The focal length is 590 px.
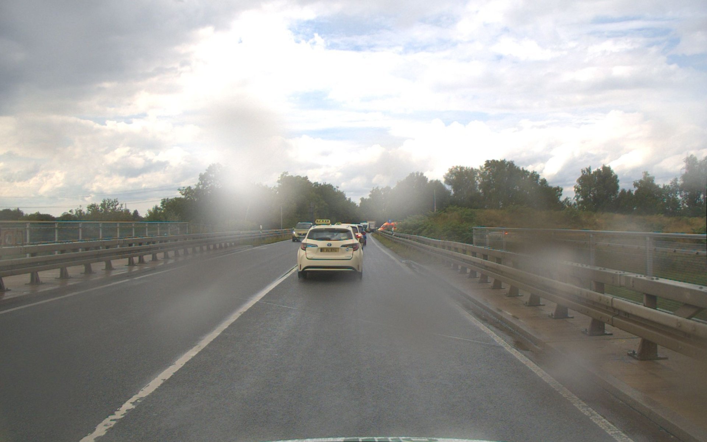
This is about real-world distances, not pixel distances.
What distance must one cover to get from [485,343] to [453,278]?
8.12 metres

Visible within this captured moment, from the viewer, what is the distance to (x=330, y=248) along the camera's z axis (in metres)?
15.2

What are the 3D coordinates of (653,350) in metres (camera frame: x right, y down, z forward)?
(3.15, 1.36, 6.35)

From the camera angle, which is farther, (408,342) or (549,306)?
(549,306)

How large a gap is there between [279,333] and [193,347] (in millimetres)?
1372

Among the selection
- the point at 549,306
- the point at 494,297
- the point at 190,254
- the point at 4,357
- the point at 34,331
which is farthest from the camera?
the point at 190,254

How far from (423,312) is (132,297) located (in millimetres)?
5619

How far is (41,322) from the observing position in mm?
8745

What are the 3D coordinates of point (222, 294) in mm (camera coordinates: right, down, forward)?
(-2839, 1528, 12364)

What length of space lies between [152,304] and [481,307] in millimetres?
5961

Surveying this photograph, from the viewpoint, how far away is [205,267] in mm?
19632

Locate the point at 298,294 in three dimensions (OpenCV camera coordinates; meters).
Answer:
(-1.29, 1.54, 12.54)

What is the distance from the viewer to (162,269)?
62.3ft

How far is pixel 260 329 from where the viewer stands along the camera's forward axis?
8336 mm

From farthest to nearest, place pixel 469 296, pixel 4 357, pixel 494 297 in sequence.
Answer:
pixel 469 296 > pixel 494 297 > pixel 4 357

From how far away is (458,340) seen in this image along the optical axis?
7649 millimetres

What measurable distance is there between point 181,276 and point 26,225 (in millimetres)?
6178

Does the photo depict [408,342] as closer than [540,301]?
Yes

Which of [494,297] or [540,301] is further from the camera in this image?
[494,297]

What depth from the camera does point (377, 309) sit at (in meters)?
10.3

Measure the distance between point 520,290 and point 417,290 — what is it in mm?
2700

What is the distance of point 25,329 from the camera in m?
8.17

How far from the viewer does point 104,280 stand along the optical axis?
14.6m
